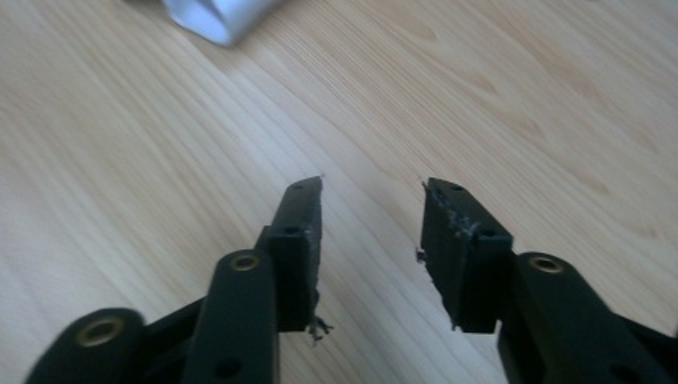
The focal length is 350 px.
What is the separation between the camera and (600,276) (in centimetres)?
17.5

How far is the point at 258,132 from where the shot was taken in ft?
0.538

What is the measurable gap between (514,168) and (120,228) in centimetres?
19.1

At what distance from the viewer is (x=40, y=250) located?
0.126 meters

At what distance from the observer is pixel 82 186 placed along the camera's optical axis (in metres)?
0.138

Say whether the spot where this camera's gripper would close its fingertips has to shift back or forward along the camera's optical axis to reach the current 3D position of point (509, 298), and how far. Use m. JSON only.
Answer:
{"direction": "back", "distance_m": 0.040}

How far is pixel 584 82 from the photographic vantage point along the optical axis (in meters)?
0.232

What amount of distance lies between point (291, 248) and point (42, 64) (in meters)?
0.161

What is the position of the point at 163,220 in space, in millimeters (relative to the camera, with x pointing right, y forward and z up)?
(-71, 140, -12)

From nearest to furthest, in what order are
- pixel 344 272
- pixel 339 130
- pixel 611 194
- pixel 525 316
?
1. pixel 525 316
2. pixel 344 272
3. pixel 339 130
4. pixel 611 194

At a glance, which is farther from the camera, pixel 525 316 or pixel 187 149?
pixel 187 149

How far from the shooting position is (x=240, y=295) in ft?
0.206

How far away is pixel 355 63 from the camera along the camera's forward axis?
0.196 m

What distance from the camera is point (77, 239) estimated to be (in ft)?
0.428

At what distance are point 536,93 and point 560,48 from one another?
5.4 centimetres

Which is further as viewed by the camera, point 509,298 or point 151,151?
point 151,151

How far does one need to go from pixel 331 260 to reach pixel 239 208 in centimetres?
4.5

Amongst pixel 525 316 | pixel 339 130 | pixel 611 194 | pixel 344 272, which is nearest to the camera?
pixel 525 316

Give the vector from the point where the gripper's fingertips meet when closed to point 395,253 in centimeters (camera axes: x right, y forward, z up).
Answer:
(1.7, 4.4, -2.1)

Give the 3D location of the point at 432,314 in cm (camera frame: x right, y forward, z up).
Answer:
(4.0, 14.9, -5.3)

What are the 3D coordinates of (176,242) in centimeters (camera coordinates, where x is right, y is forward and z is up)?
(-6.4, 13.8, -2.0)

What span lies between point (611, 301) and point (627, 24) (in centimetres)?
23.0

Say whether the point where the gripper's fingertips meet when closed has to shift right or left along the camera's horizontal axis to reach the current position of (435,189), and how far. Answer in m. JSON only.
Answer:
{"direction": "right", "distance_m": 0.018}

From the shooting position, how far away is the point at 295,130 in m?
0.170

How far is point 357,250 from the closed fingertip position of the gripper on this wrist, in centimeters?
4.5

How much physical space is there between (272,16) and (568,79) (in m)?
0.195

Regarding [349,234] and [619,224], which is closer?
[349,234]
